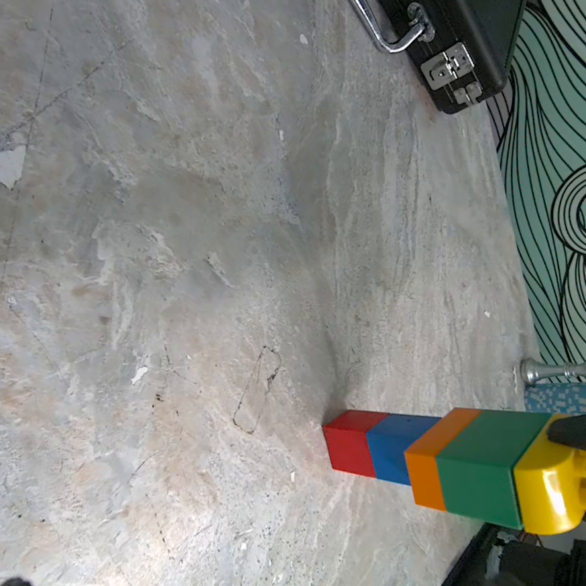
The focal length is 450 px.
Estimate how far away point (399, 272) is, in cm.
41.1
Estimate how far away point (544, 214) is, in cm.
62.2
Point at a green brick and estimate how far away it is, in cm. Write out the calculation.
Location: (477, 462)
Opposite edges: (473, 518), (499, 411)
Size in pixels = sqrt((499 - 473)**2 + (518 - 411)**2) = 110 px
True size ~ 5.9 cm
Distance from the camera = focal length * true size / size in pixels = 450 * 5.9 / 110 = 24.1 cm
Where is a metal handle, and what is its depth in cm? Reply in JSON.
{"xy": [420, 32], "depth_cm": 40.5}
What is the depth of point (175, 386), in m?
0.260
